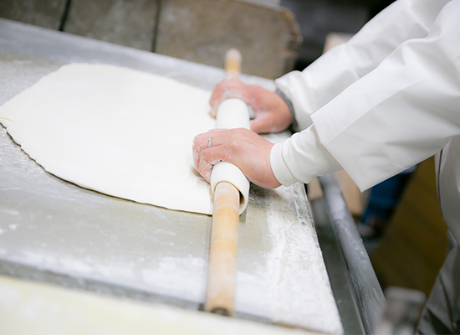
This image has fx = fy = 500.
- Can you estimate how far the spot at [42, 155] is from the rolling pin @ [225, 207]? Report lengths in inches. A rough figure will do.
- ~14 in
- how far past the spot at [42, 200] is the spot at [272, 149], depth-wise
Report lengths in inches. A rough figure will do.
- ~6 in
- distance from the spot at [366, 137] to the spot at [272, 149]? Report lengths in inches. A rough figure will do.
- ~7 in
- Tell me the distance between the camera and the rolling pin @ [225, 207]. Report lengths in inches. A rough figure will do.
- ~33 in
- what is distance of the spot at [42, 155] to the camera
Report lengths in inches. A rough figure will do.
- ~37 in
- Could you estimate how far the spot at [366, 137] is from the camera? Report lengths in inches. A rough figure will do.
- ~36 in
